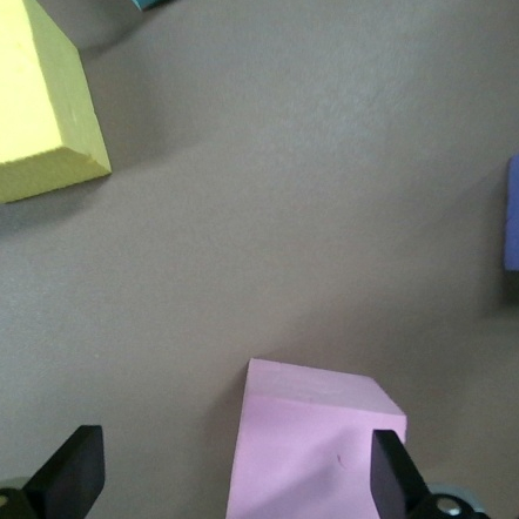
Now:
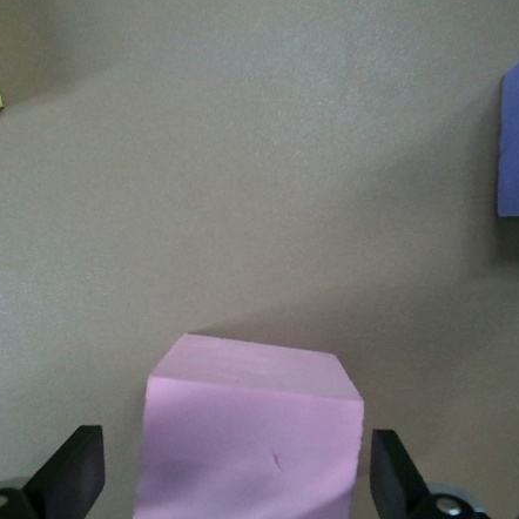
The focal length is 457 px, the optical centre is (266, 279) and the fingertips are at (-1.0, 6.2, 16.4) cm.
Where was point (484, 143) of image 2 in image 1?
[494, 211]
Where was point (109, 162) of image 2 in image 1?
[195, 218]
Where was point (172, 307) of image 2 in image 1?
[241, 336]
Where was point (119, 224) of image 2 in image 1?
[201, 268]
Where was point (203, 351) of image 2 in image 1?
[273, 373]
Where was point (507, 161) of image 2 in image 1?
[513, 227]
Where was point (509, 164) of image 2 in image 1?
[514, 230]
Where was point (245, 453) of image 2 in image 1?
[317, 455]
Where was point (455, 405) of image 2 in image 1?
[467, 420]
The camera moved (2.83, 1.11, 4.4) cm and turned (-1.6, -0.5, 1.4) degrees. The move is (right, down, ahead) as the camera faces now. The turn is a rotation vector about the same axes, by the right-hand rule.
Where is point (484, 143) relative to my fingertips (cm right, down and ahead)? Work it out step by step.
Same point in image 1: (494, 211)
Lens distortion: small
Corrected for the turn = (494, 211) rotated by (1.6, 0.5, -1.4) degrees = (498, 192)
Parallax in y = 192 − 143 = 49 px
Pixels from centre = 192 − 279 = -87 px
Depth = (focal length × move down − pixels from centre × move ahead) ÷ parallax = (457 × 1.11 − (-87) × 4.4) ÷ 49 = (507.27 − (-382.8)) ÷ 49 = 890.07 ÷ 49 = 18.2 cm
Right of the camera = (x − centre x) × depth ÷ focal length = (484 − 266) × 18.2 ÷ 457 = 8.7 cm
Down from the camera = (y − centre y) × depth ÷ focal length = (143 − 279) × 18.2 ÷ 457 = -5.4 cm
From the fingertips = (right, down, depth) − fingertips = (8.7, -5.4, 18.2) − (-1.0, 6.2, 16.4) = (9.7, -11.6, 1.8) cm
If I closed now, would that point be between the fingertips? no
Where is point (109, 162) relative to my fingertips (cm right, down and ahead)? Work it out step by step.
Same point in image 1: (195, 218)
Lens distortion: small
Corrected for the turn = (195, 218) rotated by (1.6, 0.5, -1.4) degrees = (197, 207)
Parallax in x = 197 − 109 = 88 px
Pixels from centre = 197 − 266 = -69 px
Depth = (focal length × move right − pixels from centre × move ahead) ÷ parallax = (457 × 2.83 − (-69) × 4.4) ÷ 88 = (1293.31 − (-303.6)) ÷ 88 = 1596.91 ÷ 88 = 18.1 cm
Right of the camera = (x − centre x) × depth ÷ focal length = (109 − 266) × 18.1 ÷ 457 = -6.2 cm
Down from the camera = (y − centre y) × depth ÷ focal length = (162 − 279) × 18.1 ÷ 457 = -4.6 cm
From the fingertips = (right, down, depth) − fingertips = (-6.2, -4.6, 18.1) − (-1.0, 6.2, 16.4) = (-5.2, -10.8, 1.7) cm
If I closed now, would that point be between the fingertips? no
